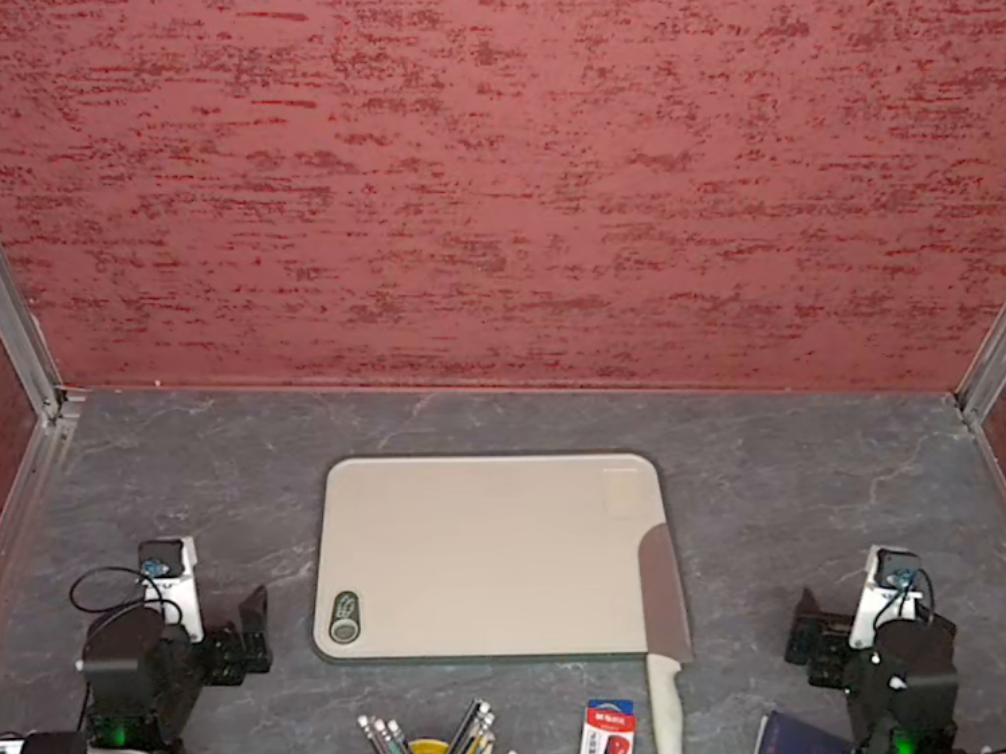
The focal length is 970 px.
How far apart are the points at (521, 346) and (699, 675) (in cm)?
46.6
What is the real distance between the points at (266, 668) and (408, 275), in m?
0.49
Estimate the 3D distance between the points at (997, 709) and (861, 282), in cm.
49.7
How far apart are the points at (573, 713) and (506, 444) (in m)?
0.36
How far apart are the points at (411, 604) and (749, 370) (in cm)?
54.9
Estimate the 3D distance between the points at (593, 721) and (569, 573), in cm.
17.3
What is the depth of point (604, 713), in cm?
94.6
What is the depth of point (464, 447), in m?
1.18
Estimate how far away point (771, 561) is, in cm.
107.6
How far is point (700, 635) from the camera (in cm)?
101.6
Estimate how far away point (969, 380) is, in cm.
124.6
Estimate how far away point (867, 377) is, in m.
1.27
